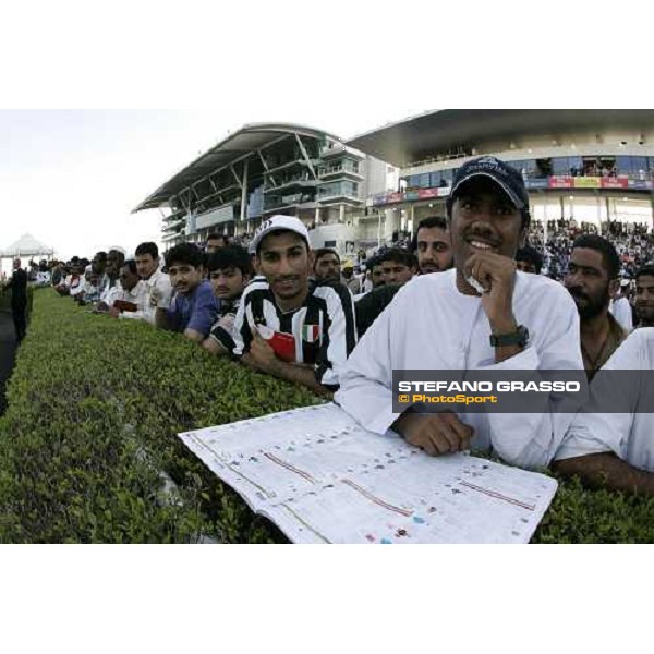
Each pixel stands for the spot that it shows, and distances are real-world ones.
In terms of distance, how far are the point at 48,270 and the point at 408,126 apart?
69.1 ft

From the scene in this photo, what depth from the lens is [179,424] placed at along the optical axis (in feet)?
4.87

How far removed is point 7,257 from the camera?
77.3 ft

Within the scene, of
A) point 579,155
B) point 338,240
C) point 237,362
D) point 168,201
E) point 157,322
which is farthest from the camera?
point 168,201

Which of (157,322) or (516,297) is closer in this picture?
(516,297)

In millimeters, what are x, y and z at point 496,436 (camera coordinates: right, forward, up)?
(396, 1156, -256)

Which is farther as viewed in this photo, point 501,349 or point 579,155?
point 579,155

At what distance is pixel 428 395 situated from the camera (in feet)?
4.01

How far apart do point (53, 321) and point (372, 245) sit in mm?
28380

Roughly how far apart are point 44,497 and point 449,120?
28.9 metres

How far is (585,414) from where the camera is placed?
3.67 feet

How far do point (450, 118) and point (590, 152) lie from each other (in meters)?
7.34

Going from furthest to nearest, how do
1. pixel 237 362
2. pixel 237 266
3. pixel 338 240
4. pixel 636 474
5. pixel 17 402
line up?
pixel 338 240 > pixel 237 266 > pixel 237 362 > pixel 17 402 > pixel 636 474

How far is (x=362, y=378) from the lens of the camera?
136cm

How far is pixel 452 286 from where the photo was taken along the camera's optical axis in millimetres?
1296

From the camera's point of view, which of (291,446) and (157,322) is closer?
(291,446)

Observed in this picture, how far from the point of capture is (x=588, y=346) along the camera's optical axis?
189cm

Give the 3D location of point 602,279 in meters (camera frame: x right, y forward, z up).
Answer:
(1.14, 2.04, 0.20)

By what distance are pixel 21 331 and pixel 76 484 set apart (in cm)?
894

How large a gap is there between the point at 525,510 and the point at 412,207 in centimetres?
3066

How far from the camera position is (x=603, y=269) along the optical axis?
6.78 ft

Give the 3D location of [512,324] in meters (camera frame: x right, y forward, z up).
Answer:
(0.41, 1.10, 0.01)

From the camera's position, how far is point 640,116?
22625 millimetres
